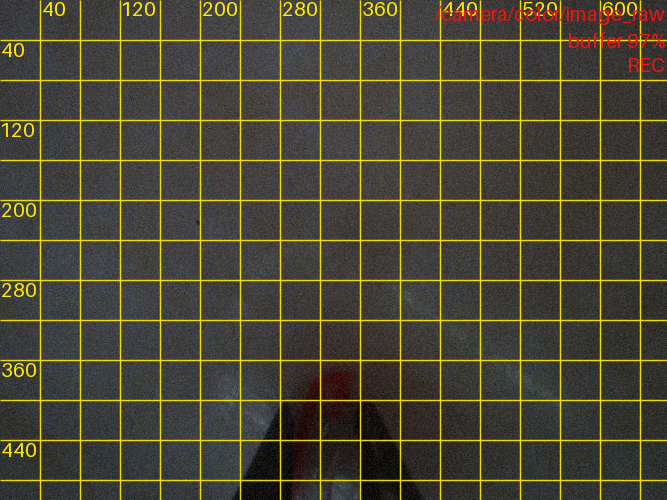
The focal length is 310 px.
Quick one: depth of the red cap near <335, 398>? 9.7 cm
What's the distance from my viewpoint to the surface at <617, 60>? 9.0 cm
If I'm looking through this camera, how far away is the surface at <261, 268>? 10.0 cm
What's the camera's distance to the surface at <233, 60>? 9.9 cm
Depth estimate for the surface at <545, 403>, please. 9.5 cm
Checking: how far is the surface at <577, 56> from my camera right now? 9.1 cm
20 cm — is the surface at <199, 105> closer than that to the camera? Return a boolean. true
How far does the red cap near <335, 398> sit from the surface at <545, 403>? 6.2 cm
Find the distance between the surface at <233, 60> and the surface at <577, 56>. 10.4 cm
